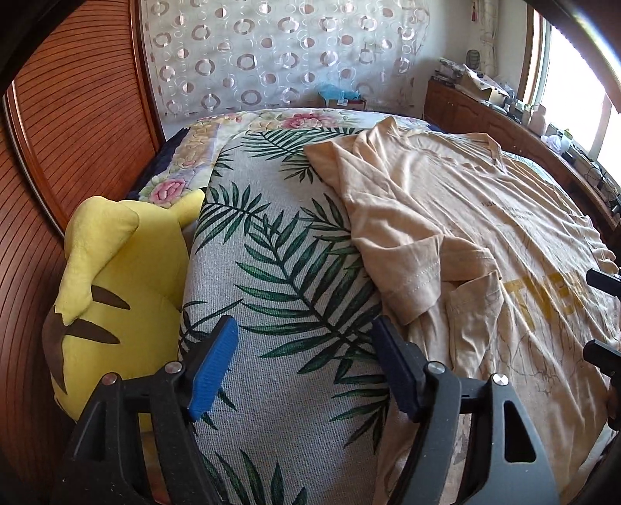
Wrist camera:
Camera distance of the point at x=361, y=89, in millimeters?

about 1538 mm

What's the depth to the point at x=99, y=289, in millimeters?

about 225 mm

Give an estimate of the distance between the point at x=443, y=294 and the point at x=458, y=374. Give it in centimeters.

about 4.8 cm

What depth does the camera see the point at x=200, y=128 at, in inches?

about 35.3 in

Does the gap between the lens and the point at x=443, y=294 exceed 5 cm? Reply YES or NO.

YES

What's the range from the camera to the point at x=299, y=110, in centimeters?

about 109.6 cm

